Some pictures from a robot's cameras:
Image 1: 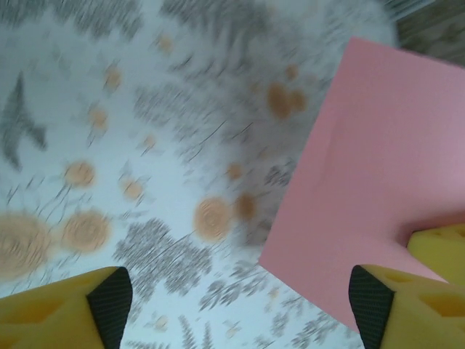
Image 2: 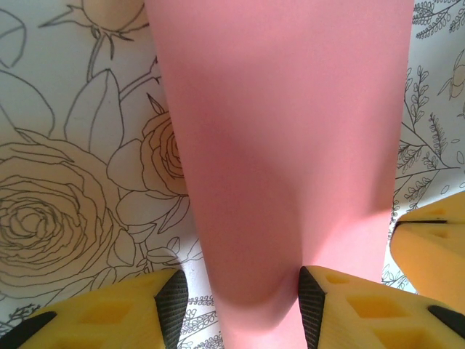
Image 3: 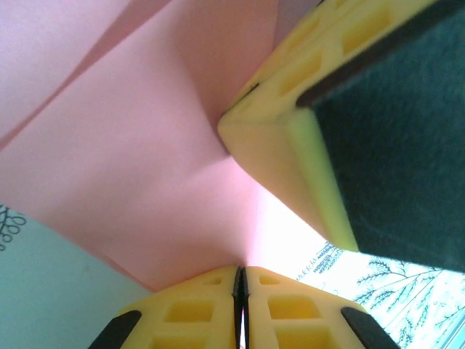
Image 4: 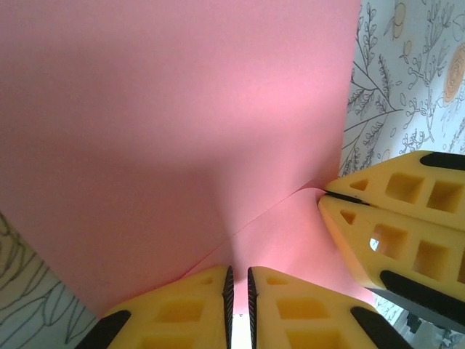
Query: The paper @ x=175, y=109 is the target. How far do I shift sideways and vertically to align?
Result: 1.5 centimetres left; 5.7 centimetres up.
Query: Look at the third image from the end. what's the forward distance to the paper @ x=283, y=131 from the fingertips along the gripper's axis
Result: 1.2 centimetres.
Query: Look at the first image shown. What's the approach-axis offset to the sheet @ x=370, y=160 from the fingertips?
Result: 10.3 centimetres.
